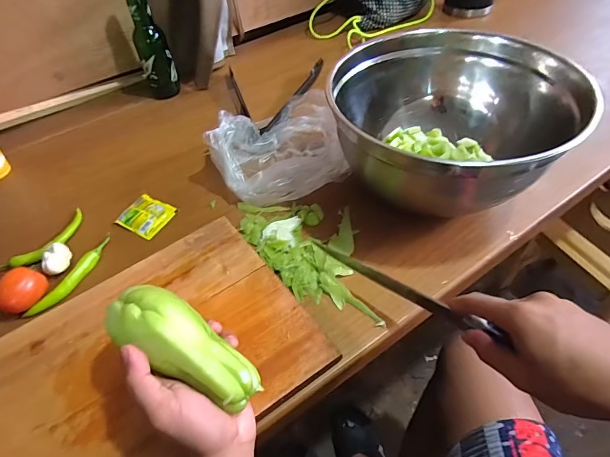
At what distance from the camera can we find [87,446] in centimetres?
34.8

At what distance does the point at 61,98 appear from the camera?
795 millimetres

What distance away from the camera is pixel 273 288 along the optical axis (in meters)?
0.46

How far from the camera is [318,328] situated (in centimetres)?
41.9

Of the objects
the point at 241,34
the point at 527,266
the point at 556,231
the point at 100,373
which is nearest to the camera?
the point at 100,373

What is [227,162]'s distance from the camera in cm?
56.7

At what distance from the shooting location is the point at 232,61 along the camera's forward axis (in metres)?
0.91

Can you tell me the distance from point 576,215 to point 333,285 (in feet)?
2.77

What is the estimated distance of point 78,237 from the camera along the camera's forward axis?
0.55 m

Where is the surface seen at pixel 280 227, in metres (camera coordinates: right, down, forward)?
(-0.036, -0.002, 0.530)

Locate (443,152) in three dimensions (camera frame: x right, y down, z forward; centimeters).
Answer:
(21.4, -11.8, 59.9)

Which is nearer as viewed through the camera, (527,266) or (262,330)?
(262,330)

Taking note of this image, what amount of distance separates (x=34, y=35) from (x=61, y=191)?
316mm

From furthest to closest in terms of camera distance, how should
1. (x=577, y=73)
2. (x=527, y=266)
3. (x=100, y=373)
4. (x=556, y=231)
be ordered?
(x=527, y=266) > (x=556, y=231) > (x=577, y=73) > (x=100, y=373)

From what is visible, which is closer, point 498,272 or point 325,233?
point 325,233

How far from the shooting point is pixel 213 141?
0.55m

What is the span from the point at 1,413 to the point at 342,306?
38.2 centimetres

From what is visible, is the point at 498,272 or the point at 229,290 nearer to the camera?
the point at 229,290

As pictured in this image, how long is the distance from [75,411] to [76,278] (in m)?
0.19

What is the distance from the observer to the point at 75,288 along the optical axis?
481 millimetres

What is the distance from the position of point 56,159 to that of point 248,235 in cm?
44.8

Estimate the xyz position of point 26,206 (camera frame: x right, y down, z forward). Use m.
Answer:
(-0.476, -0.037, 0.610)

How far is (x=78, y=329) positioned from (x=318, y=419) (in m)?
0.83
